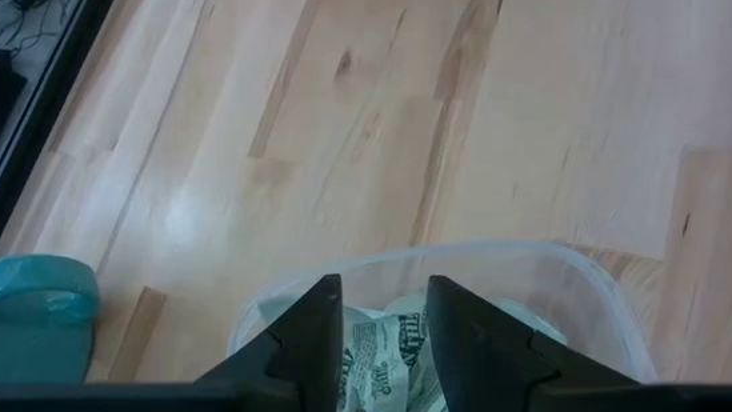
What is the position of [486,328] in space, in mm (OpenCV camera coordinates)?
(21, 21, 75)

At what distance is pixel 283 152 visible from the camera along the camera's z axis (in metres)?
0.257

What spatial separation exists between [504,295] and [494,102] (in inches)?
3.75

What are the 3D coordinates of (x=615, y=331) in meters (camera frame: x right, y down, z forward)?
(0.095, 0.048, 0.166)

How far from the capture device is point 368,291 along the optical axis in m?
0.208

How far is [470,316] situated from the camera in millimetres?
81

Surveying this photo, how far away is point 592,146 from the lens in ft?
0.633

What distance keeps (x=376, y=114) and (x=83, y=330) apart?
0.218m

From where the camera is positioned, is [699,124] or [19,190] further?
[19,190]

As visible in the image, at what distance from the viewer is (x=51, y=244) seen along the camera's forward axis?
1.024 feet

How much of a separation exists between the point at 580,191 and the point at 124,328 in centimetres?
26.5

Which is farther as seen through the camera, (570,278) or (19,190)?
(19,190)

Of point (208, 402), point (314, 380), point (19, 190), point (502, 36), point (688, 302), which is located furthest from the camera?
point (19, 190)

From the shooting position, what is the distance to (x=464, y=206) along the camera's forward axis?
0.673 ft

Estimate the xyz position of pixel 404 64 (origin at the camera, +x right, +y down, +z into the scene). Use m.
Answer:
(0.021, -0.079, 0.246)

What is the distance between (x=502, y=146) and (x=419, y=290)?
0.258ft

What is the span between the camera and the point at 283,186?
0.249 meters

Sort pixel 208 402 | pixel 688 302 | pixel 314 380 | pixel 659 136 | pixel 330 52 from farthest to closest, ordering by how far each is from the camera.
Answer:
pixel 330 52 > pixel 659 136 > pixel 688 302 > pixel 314 380 > pixel 208 402

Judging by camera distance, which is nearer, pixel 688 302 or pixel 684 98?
pixel 688 302

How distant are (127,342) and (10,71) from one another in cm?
258.0

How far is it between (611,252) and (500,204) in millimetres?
48

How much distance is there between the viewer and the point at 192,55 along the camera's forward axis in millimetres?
322

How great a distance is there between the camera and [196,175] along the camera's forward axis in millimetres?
278
